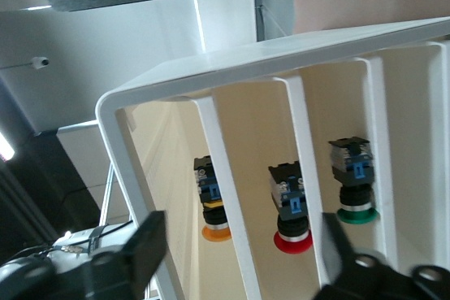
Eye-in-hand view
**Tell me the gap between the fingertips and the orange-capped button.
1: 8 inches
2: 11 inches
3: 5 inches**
3: 5 inches

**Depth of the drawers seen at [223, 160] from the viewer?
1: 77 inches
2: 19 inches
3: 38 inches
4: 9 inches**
4: 9 inches

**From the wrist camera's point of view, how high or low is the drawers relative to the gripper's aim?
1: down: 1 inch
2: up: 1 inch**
2: up: 1 inch

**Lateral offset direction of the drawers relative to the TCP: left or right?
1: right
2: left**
2: left

